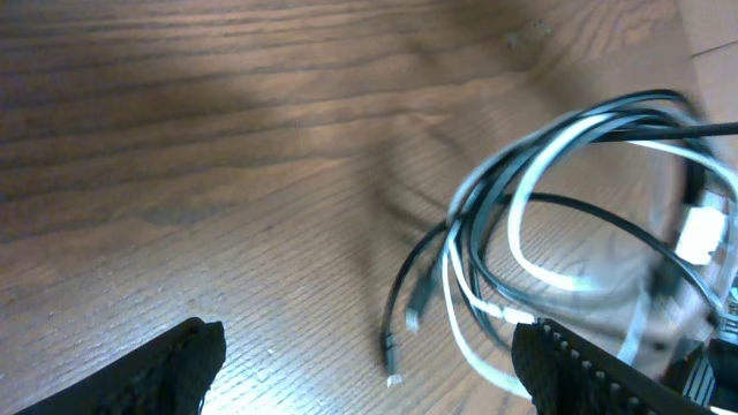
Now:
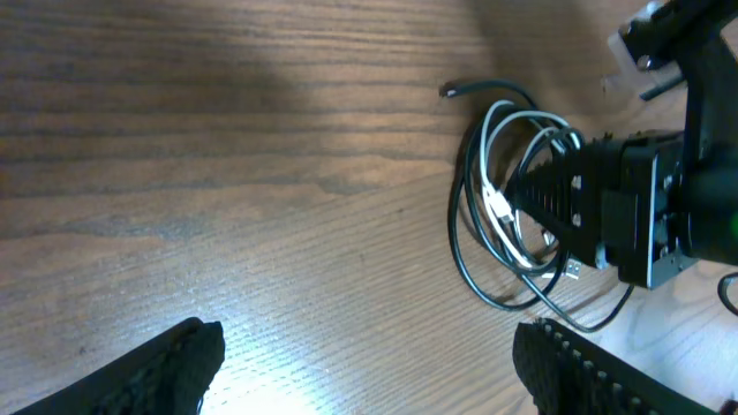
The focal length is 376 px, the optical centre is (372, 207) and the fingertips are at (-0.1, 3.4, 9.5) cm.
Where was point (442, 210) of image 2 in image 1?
[329, 216]
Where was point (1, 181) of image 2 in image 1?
out of view
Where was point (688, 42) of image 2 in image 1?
out of view
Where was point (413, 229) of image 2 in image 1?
[289, 247]
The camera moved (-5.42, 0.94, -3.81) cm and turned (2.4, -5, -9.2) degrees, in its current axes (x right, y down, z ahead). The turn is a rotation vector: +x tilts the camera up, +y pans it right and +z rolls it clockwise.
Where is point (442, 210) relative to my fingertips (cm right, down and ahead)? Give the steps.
In image 1: (329, 216)
Lens distortion: small
With the camera's turn undone = (329, 216) rotated by (-2.4, 5, 9.2) degrees = (360, 227)
Shift in x = 360 - 442 = -82 px
Pixels from centre = 360 - 372 = -12 px
Depth = (focal length * move right - pixels from centre * move ahead) / shift = (376 * (-5.42) - (-12) * (-3.81)) / (-82) = (-2037.92 - 45.72) / (-82) = -2083.64 / (-82) = 25.4 cm
Right of the camera = (x - centre x) * depth / focal length = (442 - 372) * 25.4 / 376 = 4.7 cm
Down from the camera = (y - centre y) * depth / focal length = (210 - 207) * 25.4 / 376 = 0.2 cm
Offset = (right, down, depth) - fingertips = (4.7, 0.2, 25.4) - (-0.1, 3.4, 9.5) = (4.8, -3.2, 15.9) cm
Would closing now pinch that exact spot? no
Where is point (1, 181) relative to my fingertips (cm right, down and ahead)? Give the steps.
In image 1: out of view, so can't triangulate
Estimated depth ~ 13.8 cm
Right of the camera ~ -13.8 cm
Down from the camera ~ -1.0 cm
Offset = (right, down, depth) - fingertips = (-13.8, -1.0, 13.8) - (-0.1, 3.4, 9.5) = (-13.7, -4.4, 4.3) cm
Would closing now pinch that exact spot? no
